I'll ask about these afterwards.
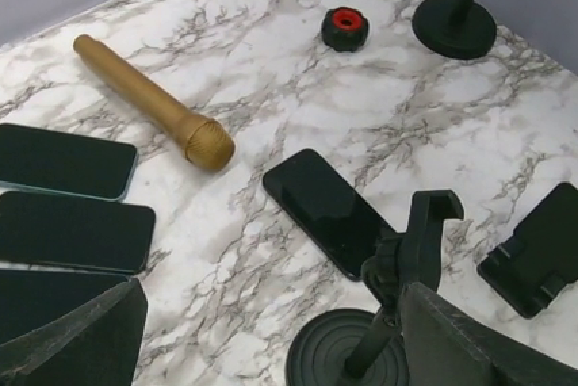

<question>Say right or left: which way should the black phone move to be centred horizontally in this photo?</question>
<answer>right</answer>
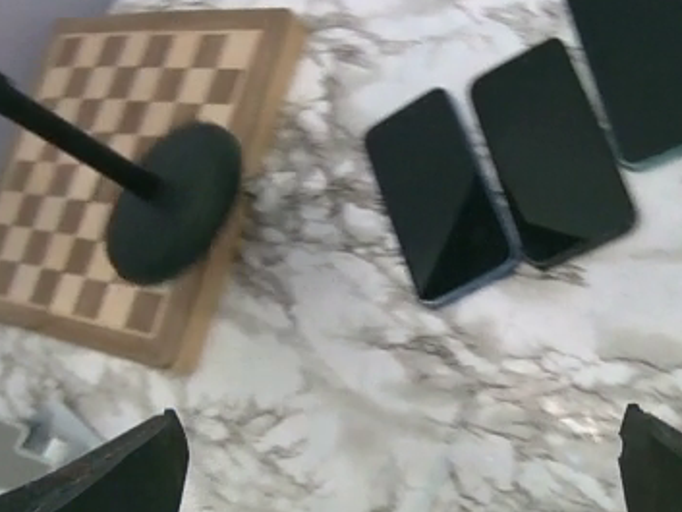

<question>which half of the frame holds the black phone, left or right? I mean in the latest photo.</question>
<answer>right</answer>
